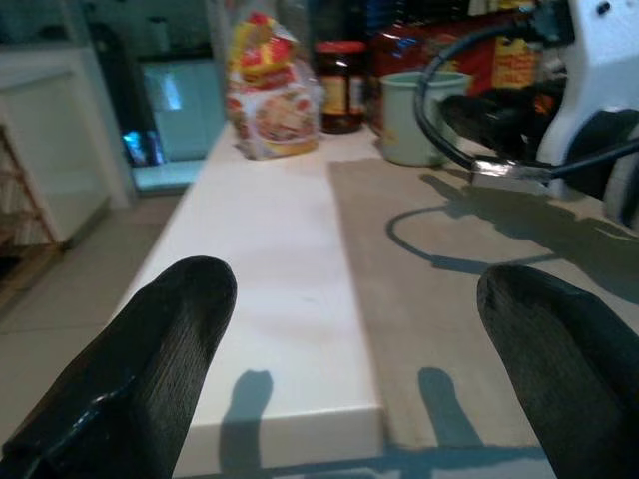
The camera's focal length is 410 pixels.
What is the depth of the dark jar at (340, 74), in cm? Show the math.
Physical size ≈ 10.9 cm
Edge pixels: (340, 41), (340, 133)
Size in the image = 133 − 41 = 92 px
Depth = focal length × physical size ÷ size in the image = 410 × 10.9 ÷ 92 = 48.6 cm
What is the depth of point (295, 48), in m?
0.44
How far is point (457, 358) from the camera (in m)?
0.19
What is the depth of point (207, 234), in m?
0.32
